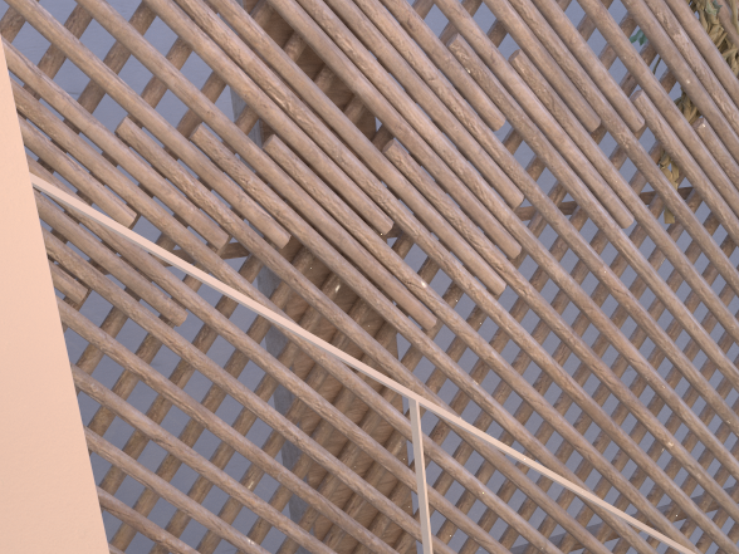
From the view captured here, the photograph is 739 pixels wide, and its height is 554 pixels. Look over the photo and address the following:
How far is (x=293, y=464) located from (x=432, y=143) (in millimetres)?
681

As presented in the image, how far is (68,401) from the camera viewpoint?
518 millimetres

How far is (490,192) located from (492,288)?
0.61 ft

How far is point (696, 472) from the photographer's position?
257 centimetres

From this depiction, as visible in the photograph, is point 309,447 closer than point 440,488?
Yes

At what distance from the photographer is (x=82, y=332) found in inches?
74.4

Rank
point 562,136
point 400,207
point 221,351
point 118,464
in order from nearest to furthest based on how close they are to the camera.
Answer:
point 118,464 < point 400,207 < point 562,136 < point 221,351

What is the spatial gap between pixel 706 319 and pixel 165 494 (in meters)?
1.44

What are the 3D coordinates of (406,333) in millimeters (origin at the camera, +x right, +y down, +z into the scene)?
(76, 116, 2193)

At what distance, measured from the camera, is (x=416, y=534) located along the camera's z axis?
2.20 m

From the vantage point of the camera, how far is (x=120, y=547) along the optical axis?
196 cm

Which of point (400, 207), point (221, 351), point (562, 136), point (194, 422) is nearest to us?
point (194, 422)

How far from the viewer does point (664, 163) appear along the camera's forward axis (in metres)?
2.54

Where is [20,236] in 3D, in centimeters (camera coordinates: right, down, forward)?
(-16, -2, 51)

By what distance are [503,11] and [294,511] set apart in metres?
1.07

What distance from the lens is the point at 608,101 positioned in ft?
8.01

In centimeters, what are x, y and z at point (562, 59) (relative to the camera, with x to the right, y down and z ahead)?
(39, -41, 236)

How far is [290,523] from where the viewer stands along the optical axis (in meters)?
2.07

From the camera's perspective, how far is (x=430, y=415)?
3880mm

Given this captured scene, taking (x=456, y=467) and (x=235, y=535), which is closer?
(x=235, y=535)

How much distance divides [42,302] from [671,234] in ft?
7.38

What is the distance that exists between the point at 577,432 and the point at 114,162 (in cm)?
115

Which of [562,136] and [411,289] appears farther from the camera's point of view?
[562,136]
